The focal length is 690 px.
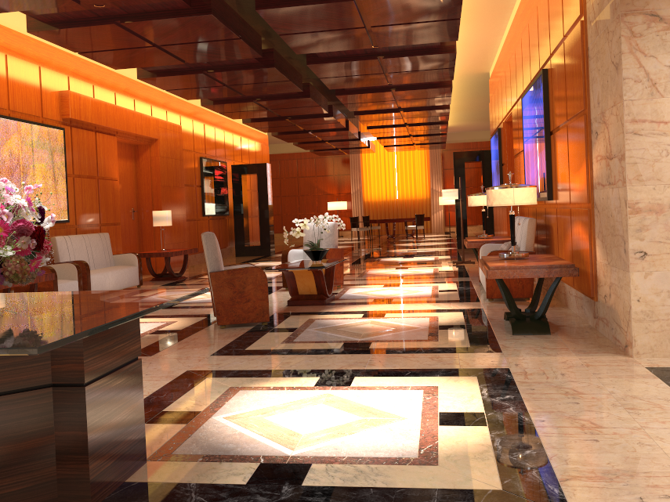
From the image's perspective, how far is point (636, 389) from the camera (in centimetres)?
412

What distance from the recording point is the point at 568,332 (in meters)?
5.97

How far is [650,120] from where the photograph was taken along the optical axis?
4.80 metres

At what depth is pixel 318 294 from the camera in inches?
333

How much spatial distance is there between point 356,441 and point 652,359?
2.55m

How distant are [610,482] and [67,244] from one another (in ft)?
29.0

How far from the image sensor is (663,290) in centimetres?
486

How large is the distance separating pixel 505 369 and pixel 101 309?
112 inches

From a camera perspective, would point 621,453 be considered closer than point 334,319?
Yes

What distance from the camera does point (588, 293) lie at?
606 cm

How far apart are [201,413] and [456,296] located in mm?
5175

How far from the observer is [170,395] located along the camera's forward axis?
441 cm

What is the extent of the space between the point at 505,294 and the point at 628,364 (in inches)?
55.7

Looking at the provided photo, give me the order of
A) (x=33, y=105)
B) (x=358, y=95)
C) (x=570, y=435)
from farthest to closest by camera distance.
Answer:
1. (x=358, y=95)
2. (x=33, y=105)
3. (x=570, y=435)

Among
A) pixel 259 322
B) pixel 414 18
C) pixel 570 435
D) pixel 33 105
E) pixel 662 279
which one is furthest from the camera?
pixel 33 105

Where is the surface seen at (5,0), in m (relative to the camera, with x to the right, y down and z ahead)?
(-3.16, -2.40, 6.49)

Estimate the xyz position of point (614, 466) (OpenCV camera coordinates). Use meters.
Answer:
(1.17, 0.90, 2.97)

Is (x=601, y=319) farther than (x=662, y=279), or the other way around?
(x=601, y=319)

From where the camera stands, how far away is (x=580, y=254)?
6345 millimetres

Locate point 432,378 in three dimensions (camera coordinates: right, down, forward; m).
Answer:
(0.63, 0.83, 4.58)

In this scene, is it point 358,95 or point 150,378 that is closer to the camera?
point 150,378

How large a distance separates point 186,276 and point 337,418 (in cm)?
999

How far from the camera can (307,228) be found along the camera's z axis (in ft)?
28.4
